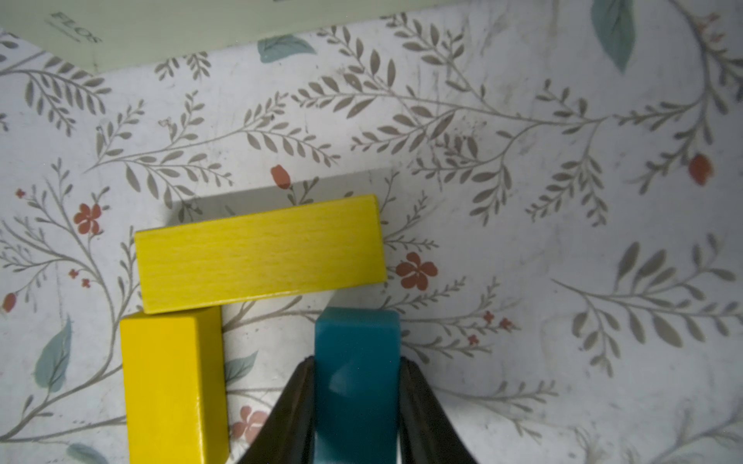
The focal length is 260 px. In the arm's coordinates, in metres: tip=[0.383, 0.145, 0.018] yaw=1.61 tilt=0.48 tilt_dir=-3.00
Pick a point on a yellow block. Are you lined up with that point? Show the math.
Yellow block: pixel (305, 248)
Spot straight below the gripper: (361, 376)
Offset right in the image ≈ -0.019 m
Offset up in the image ≈ 0.044 m
Image right, in the arm's axes = (cos(yaw), sin(yaw)) = (cos(1.61), sin(1.61)) = (-0.039, 0.999)
Image up, in the arm's axes = (-sin(yaw), cos(yaw)) = (-0.999, -0.039)
Move = offset right · image right + offset up · image up = -0.019 · (-0.039, 0.999) + 0.044 · (-0.999, -0.039) = (-0.043, -0.021) m
New position = tip + move = (0.383, 0.145) + (-0.043, -0.021) = (0.340, 0.124) m
Length of the move = √((-0.043)² + (-0.021)²) = 0.048 m
Lined up (within 0.02 m)? 0.048 ≥ 0.02, so no
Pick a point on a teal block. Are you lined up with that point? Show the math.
Teal block: pixel (357, 335)
Spot straight below the gripper: (361, 376)
Offset right in the image ≈ -0.001 m
Offset up in the image ≈ 0.019 m
Image right, in the arm's axes = (cos(yaw), sin(yaw)) = (cos(1.61), sin(1.61)) = (-0.039, 0.999)
Image up, in the arm's axes = (-sin(yaw), cos(yaw)) = (-0.999, -0.039)
Move = offset right · image right + offset up · image up = -0.001 · (-0.039, 0.999) + 0.019 · (-0.999, -0.039) = (-0.019, -0.002) m
New position = tip + move = (0.383, 0.145) + (-0.019, -0.002) = (0.364, 0.143) m
Length of the move = √((-0.019)² + (-0.002)²) = 0.019 m
Lined up (within 0.02 m)? 0.019 < 0.02, so yes
